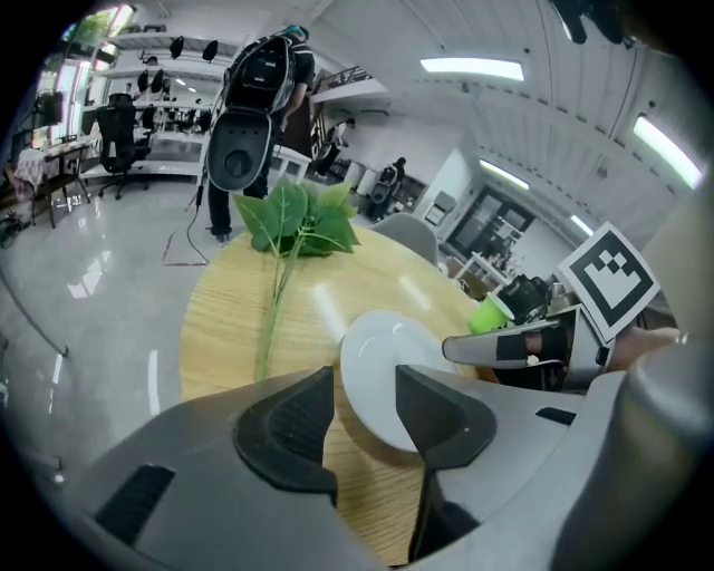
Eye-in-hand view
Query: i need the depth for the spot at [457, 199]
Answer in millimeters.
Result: 4006
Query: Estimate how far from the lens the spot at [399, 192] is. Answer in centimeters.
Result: 360.0
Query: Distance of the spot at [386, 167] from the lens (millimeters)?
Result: 3014
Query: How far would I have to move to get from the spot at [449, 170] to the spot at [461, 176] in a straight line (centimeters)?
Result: 64.2
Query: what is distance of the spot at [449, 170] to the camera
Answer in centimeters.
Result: 307.8
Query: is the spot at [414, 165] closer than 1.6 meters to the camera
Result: nope
